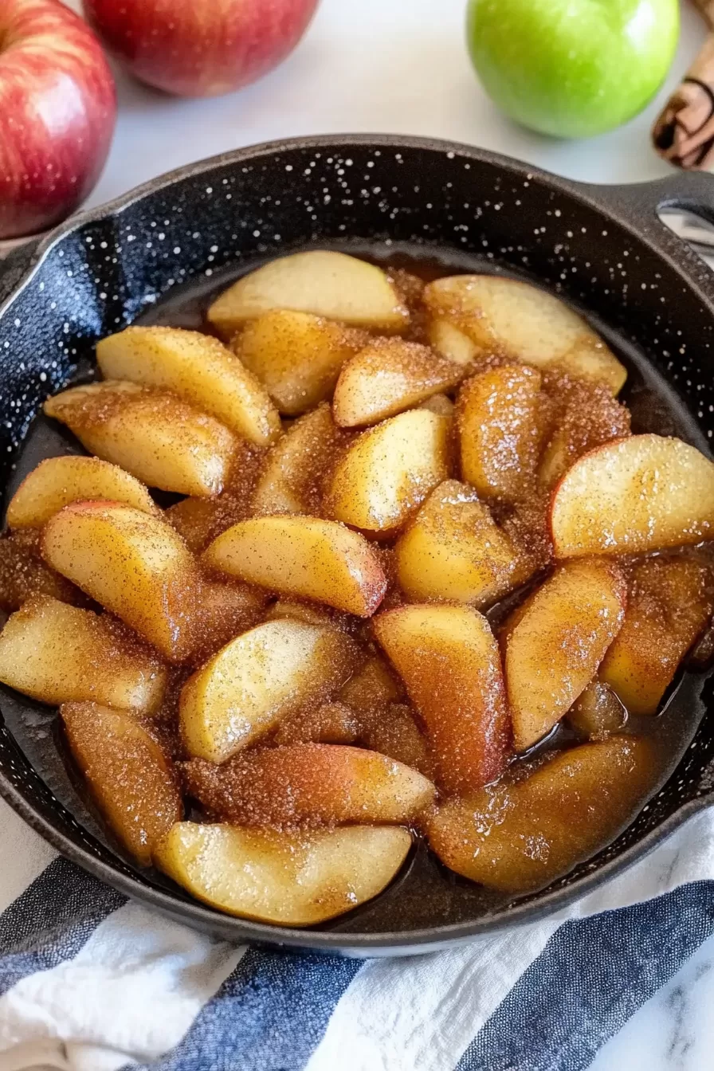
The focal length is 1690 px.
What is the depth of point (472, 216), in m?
0.612
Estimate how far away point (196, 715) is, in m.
0.492
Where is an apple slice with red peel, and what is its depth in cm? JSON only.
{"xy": [283, 868], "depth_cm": 47.5}
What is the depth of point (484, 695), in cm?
49.2
